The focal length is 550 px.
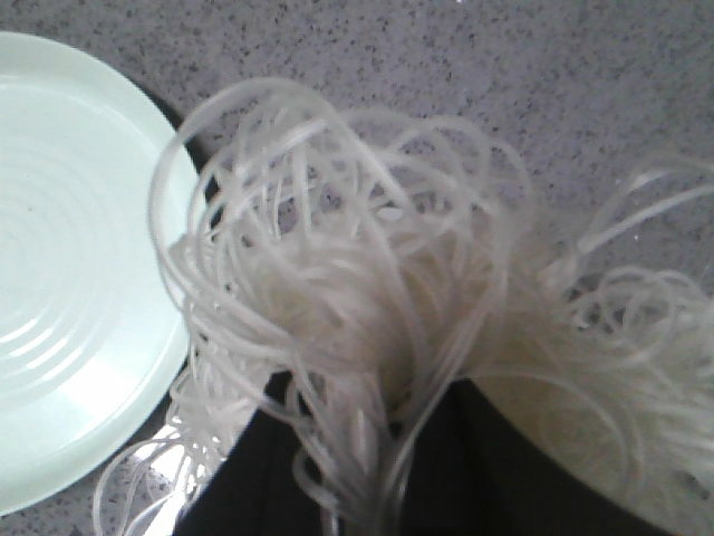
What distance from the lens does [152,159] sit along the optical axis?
0.733 ft

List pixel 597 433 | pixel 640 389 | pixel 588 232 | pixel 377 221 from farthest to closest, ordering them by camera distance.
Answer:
pixel 588 232, pixel 640 389, pixel 597 433, pixel 377 221

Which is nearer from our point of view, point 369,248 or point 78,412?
point 369,248

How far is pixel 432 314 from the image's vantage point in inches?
5.02

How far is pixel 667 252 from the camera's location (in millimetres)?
240

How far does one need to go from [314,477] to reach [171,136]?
16.5 centimetres

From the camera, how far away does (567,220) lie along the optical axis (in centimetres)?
24.0

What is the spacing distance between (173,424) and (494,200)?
0.158m

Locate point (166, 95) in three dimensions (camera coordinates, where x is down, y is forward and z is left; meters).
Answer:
(-0.068, 0.236, 0.080)

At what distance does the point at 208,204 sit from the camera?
0.718 ft

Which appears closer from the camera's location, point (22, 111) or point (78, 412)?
point (78, 412)

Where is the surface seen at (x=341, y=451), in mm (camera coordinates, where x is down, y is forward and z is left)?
(33, 93, 2)

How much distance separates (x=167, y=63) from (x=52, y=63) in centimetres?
4.4

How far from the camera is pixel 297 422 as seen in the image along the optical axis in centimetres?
9.4

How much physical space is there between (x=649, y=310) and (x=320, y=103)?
6.43 inches

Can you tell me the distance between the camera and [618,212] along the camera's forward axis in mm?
243

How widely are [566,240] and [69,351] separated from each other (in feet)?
0.675

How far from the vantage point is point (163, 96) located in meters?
0.236

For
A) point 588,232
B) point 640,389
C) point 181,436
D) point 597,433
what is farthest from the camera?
point 588,232

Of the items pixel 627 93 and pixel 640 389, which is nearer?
pixel 640 389

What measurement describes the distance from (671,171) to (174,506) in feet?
0.817

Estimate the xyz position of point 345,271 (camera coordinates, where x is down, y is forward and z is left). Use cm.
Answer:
(0.4, 12.8, 0.2)

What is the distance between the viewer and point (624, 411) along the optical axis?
6.85 inches
